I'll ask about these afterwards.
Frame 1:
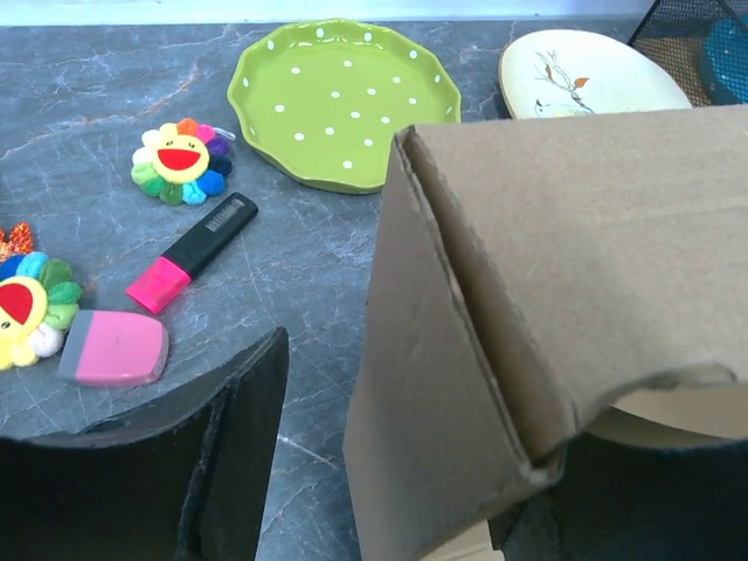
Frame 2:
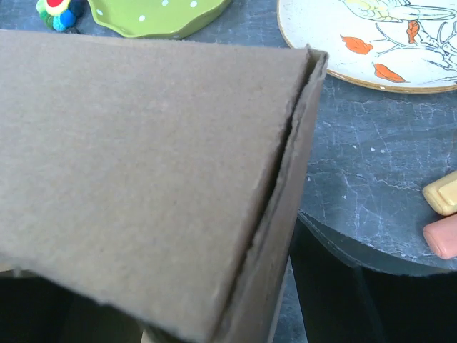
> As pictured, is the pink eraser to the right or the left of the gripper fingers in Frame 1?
left
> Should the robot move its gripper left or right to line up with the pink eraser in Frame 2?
right
